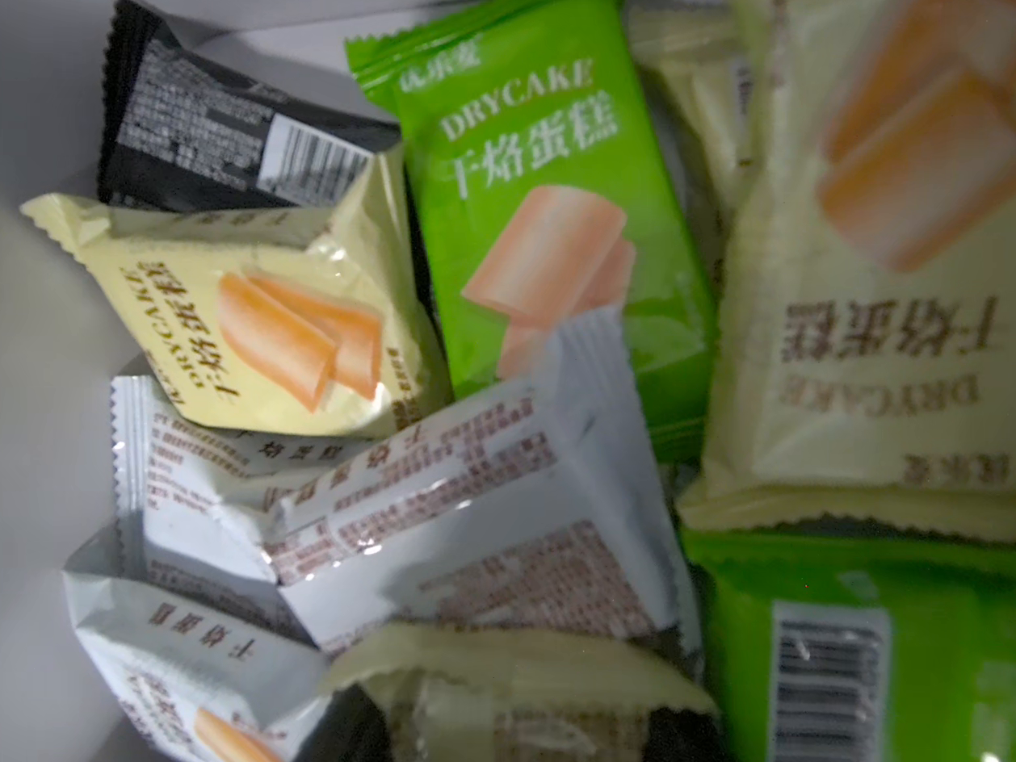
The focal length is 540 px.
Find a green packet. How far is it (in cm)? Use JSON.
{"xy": [552, 221], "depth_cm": 9.1}
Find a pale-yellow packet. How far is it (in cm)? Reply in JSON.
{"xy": [686, 49], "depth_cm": 8.8}
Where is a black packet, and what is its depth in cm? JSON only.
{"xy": [213, 140], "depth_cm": 11.3}
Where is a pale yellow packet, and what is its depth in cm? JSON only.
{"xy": [924, 29], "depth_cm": 6.5}
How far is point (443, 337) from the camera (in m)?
0.101
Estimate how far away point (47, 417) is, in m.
0.118
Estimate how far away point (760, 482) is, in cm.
7.6
